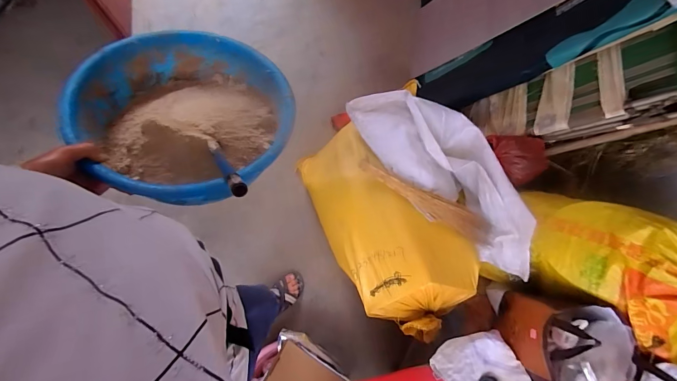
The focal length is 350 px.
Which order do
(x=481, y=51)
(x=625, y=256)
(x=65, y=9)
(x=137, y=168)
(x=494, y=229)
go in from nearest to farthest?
(x=137, y=168) → (x=625, y=256) → (x=494, y=229) → (x=481, y=51) → (x=65, y=9)

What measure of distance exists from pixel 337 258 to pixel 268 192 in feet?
1.435

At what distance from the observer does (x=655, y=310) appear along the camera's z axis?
2.809 feet

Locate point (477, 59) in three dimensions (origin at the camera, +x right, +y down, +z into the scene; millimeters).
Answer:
(521, -491, 1323)

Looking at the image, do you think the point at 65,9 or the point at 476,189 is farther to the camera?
the point at 65,9

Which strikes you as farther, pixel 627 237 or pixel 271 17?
pixel 271 17

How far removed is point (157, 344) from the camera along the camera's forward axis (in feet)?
0.805

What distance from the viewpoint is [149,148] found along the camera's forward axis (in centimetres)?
60.2

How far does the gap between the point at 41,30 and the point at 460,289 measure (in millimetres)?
2018

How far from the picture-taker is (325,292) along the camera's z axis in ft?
4.426

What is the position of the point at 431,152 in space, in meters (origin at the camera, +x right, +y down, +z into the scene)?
(0.312, -0.128, 1.193)

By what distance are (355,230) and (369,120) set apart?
0.380 m

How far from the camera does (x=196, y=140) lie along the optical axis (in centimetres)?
61.3

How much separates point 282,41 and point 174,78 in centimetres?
100.8

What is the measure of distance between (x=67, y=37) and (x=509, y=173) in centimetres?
191.9

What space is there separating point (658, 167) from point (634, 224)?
12.47 inches

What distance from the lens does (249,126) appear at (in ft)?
2.248

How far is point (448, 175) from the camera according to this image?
1.192 metres

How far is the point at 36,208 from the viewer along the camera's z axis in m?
0.260

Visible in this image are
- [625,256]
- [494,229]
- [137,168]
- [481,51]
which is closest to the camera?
[137,168]

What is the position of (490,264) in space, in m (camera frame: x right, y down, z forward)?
(0.522, 0.254, 1.218)

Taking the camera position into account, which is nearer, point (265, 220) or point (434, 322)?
point (434, 322)

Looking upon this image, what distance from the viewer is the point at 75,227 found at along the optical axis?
27.5 cm
